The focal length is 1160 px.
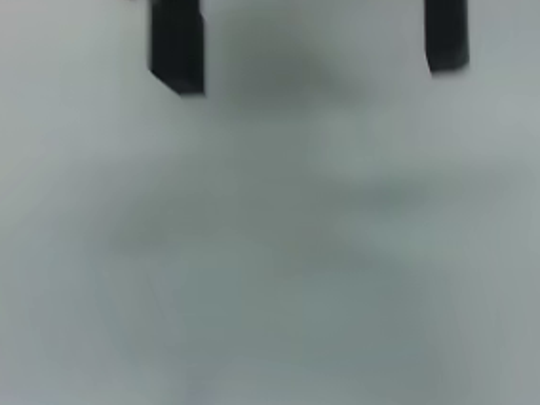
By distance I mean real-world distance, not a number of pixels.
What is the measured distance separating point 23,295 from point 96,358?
0.089 ft

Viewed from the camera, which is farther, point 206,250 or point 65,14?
point 65,14

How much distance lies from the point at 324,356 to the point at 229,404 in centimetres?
2.7

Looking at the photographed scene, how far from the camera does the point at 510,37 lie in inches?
14.21

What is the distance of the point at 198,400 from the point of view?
0.282 metres

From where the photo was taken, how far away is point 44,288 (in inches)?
11.75

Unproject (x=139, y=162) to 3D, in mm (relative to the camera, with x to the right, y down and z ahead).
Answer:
(-37, -11, 325)

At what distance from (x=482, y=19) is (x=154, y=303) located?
0.141 metres

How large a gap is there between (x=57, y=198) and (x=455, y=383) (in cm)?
11.7

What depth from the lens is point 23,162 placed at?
32.3 cm

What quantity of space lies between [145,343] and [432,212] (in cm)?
8.7

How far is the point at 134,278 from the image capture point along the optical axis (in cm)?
30.2

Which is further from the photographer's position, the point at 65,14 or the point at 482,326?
the point at 65,14

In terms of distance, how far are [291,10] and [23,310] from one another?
132 millimetres

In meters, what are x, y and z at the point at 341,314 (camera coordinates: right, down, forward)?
(0.018, 0.029, 0.299)

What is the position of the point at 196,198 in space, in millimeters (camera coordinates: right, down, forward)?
(-20, -1, 319)

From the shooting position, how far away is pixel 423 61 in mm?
353

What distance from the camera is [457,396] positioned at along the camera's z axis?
0.287 meters

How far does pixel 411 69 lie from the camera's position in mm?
351

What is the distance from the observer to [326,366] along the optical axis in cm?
29.0

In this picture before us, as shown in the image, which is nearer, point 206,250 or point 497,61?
point 206,250
